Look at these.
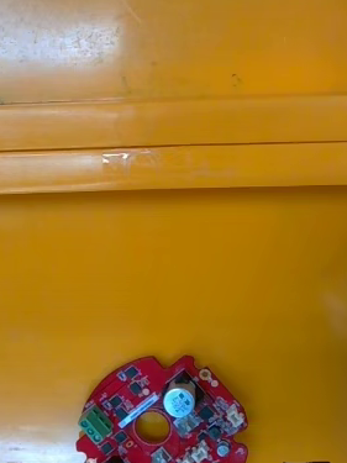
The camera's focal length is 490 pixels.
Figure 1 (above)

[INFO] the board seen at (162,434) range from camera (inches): 10.3
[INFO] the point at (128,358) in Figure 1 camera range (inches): 10.2
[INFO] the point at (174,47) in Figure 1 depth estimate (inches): 8.9
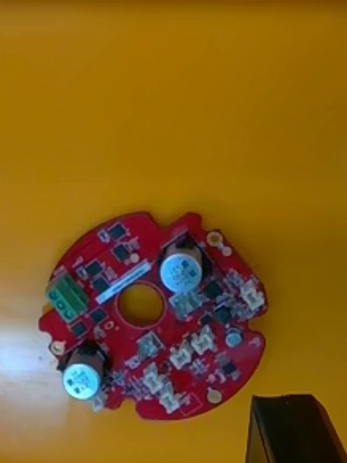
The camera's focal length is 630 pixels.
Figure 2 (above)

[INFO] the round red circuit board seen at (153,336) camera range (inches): 10.6
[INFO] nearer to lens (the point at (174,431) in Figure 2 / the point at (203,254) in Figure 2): point at (203,254) in Figure 2
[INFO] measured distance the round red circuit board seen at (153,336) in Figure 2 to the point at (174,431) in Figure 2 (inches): 2.4
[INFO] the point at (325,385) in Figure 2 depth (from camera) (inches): 11.6
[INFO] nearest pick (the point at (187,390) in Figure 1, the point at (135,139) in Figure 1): point at (135,139) in Figure 1
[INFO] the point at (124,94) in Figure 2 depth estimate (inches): 9.2
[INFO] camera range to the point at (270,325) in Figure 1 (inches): 10.0
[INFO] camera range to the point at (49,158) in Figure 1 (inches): 6.9
